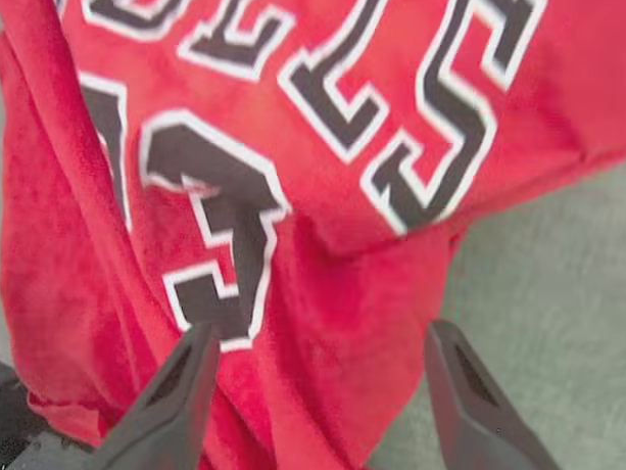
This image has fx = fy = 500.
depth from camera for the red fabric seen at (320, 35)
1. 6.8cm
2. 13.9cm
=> 2.
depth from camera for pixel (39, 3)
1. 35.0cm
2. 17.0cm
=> 2.
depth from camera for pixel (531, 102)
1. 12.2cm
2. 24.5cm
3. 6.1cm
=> 1.
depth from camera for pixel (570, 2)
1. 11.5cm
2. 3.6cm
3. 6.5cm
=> 1.
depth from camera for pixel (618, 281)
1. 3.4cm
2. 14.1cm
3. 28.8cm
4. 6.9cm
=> 2.
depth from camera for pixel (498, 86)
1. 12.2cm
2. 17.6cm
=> 1.
